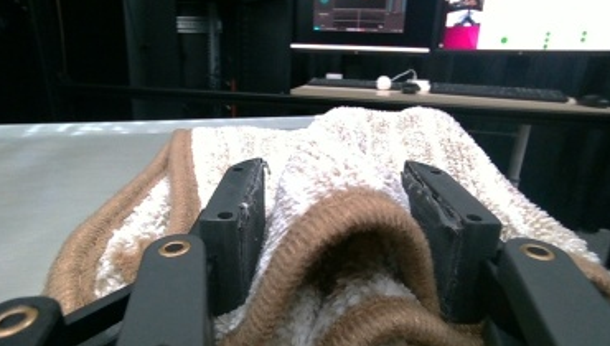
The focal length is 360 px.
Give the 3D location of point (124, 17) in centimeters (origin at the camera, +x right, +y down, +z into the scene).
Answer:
(-63.1, -54.5, 124.6)

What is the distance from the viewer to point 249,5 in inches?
70.24

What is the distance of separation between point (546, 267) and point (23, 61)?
1.615 m

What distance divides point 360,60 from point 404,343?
66.43 inches

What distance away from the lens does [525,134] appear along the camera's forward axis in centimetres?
139.2

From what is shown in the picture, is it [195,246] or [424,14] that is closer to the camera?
[195,246]

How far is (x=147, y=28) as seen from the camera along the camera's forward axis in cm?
138.4

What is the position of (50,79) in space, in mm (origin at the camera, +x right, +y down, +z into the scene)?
(-907, -332, 1261)

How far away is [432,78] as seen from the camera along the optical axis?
1.574 meters

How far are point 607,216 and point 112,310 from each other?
2.264 metres

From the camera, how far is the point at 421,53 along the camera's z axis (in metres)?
1.474

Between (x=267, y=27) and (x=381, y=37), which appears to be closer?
(x=381, y=37)

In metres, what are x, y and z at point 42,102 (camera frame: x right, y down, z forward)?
(-0.951, -0.254, 1.279)

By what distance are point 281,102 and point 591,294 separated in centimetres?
108.7

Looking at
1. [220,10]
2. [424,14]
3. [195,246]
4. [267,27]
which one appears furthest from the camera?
[220,10]

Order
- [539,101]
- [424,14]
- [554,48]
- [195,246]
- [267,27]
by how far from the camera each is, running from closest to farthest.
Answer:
[195,246]
[539,101]
[554,48]
[424,14]
[267,27]

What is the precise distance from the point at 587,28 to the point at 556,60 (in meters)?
0.223

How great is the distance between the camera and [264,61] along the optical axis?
168.5 cm

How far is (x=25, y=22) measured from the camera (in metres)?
1.199

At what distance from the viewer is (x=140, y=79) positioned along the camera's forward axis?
54.70 inches

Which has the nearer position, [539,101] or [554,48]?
[539,101]

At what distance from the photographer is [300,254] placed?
7.3 centimetres

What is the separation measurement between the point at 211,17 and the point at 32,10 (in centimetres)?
85.5
